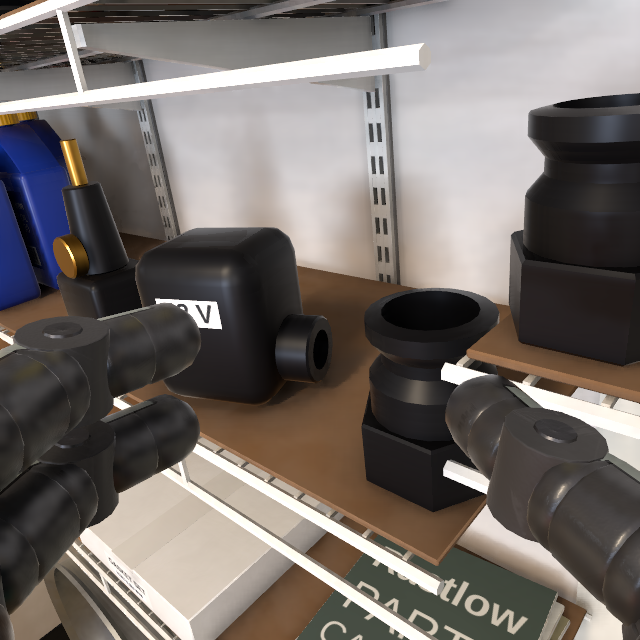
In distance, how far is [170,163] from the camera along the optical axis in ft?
2.73

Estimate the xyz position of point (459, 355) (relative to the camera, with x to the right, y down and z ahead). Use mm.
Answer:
(67, 17, 265)

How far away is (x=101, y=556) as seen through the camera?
72.3 centimetres

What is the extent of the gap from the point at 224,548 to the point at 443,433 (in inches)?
18.50

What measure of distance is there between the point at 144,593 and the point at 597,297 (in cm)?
64.3

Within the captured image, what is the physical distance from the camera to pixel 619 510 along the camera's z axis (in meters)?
0.08

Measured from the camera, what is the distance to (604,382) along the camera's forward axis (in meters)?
0.18

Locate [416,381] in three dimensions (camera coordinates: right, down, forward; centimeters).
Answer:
(4.9, 3.1, 28.1)

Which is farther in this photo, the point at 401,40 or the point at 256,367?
the point at 401,40

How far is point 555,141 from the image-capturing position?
175 millimetres

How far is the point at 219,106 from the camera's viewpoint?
71.1 centimetres

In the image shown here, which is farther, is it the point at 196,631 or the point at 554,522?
the point at 196,631

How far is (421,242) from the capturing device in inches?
22.94

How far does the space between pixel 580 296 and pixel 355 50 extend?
0.40 meters

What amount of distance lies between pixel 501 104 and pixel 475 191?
0.08 metres

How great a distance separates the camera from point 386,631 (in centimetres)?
57.8

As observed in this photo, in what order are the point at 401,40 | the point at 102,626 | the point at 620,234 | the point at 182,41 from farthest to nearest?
the point at 102,626 → the point at 401,40 → the point at 182,41 → the point at 620,234

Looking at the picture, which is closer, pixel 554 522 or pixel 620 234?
pixel 554 522

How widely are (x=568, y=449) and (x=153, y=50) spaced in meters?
0.36

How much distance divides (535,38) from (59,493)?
47.6 centimetres

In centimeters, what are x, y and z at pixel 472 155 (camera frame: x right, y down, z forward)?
(14.1, -15.2, 50.9)

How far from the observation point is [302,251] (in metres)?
0.71

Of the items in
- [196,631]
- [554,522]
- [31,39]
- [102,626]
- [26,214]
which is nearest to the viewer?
[554,522]
